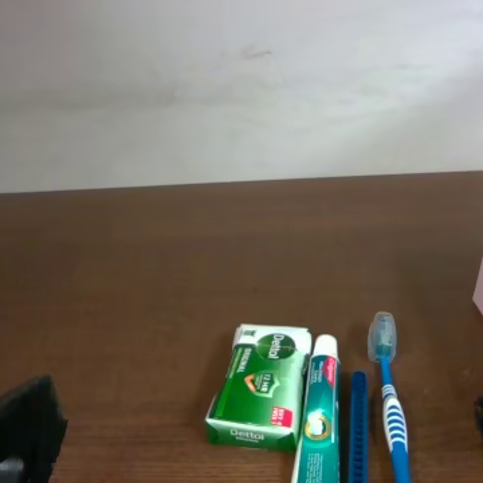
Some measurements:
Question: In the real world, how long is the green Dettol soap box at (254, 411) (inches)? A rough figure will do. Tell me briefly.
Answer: 3 in or so.

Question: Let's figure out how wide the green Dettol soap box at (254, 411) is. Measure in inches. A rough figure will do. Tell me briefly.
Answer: Around 2 in across.

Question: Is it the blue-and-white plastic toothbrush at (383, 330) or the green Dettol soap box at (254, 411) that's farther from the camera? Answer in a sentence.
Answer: The blue-and-white plastic toothbrush is farther.

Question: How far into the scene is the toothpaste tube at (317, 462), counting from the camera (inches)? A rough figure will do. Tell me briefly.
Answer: Maybe 10 in.

